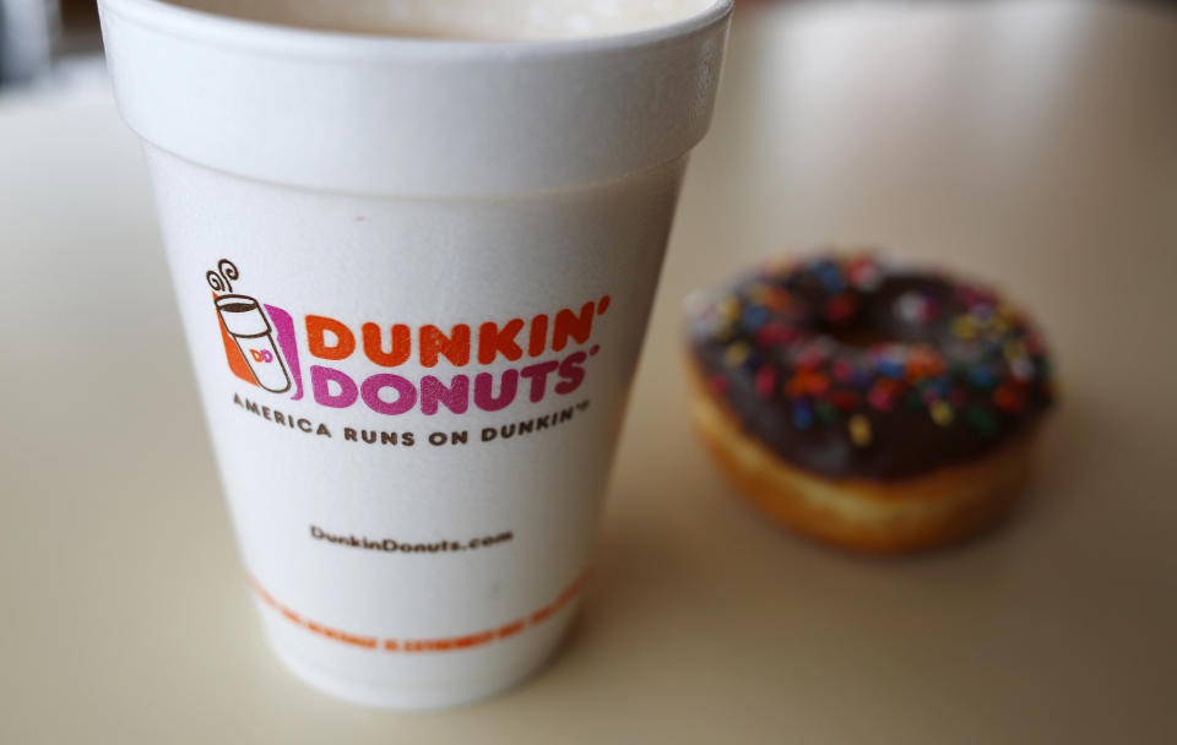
Say whether the donut at pixel (867, 400) is located less than 0.5 meters from the camera that shot this. Answer yes or no.
Yes
Identify the one closer to the camera: the surface at (395, 552) or the surface at (965, 502).
When the surface at (395, 552) and the surface at (965, 502) are compared by distance to the camera, the closer is the surface at (395, 552).
closer one? the surface at (619, 544) / the surface at (125, 310)
Of the two, the surface at (619, 544) and the surface at (125, 310), the one nearest the camera is the surface at (619, 544).
What's the straight distance from the surface at (965, 502) over to the donut at pixel (867, 400) in m?
In the real scene, the surface at (965, 502) and the donut at pixel (867, 400) are separated by 0.034 meters, point to point.
What is the direct line distance between the surface at (619, 544) and the surface at (125, 310) in m?
The direct distance between the surface at (619, 544) and the surface at (125, 310) works out to 0.165 meters.
